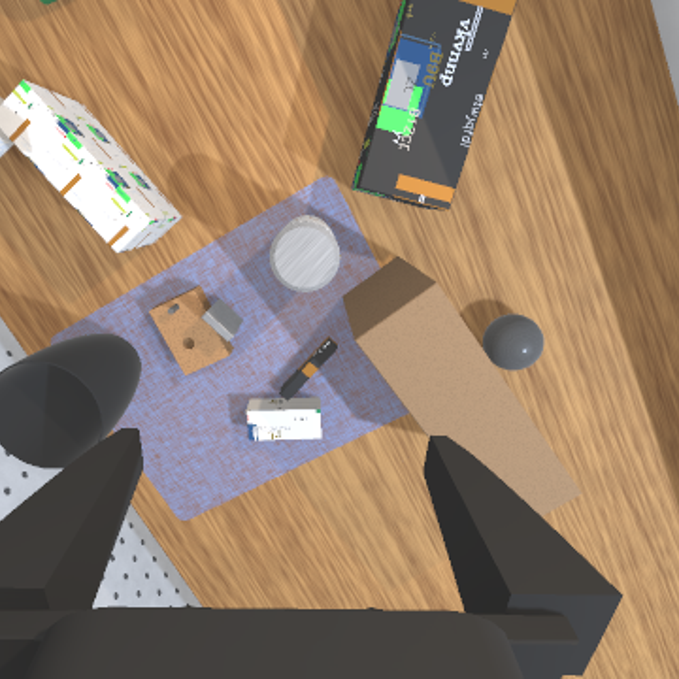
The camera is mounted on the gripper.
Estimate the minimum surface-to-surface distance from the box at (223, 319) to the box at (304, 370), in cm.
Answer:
7.9
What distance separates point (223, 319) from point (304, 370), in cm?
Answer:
10.3
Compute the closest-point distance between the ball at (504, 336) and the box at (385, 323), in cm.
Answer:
1.3
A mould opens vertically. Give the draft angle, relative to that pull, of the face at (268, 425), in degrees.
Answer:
90
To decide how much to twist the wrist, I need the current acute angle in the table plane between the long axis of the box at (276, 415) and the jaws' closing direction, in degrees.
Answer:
4
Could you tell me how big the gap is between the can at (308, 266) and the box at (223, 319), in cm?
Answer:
7.9
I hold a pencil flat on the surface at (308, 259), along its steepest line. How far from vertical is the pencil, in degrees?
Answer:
90
